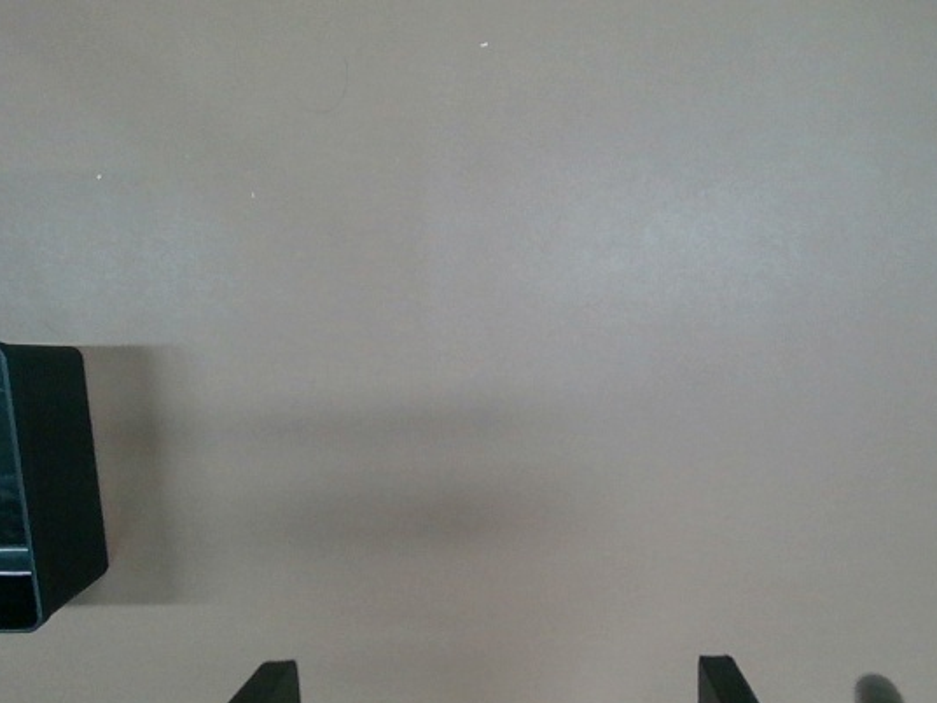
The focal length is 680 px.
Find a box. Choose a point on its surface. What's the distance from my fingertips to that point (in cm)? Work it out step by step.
Where the fingertips would meet: pixel (500, 668), depth ≈ 16.4 cm
Box: pixel (35, 508), depth ≈ 53.4 cm
Forward = object depth - fingertip depth = 53.4 - 16.4 = 37.0 cm
Right of the fingertips ≈ -39.5 cm
Down from the fingertips ≈ 0.9 cm
Distance = √(forward² + right² + down²) = √(37.0² + (-39.5)² + 0.9²) = 54.1 cm
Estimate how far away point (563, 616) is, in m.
0.653
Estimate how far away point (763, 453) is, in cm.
62.4
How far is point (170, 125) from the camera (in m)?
0.586
